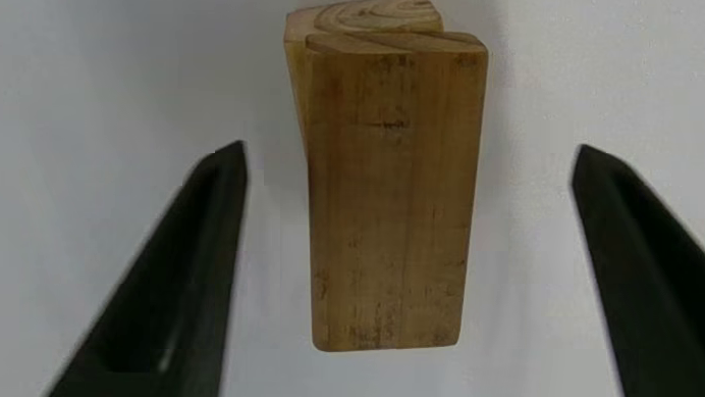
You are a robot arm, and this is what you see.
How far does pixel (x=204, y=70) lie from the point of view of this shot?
~7.0 inches
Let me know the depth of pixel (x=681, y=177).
~8.1 inches
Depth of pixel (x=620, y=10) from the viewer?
~7.2 inches
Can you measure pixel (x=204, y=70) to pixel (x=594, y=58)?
~4.3 inches
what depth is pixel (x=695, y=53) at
~7.5 inches
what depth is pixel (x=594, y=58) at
~7.4 inches
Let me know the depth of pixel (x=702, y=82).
~7.6 inches
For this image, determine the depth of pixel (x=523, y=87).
~7.4 inches
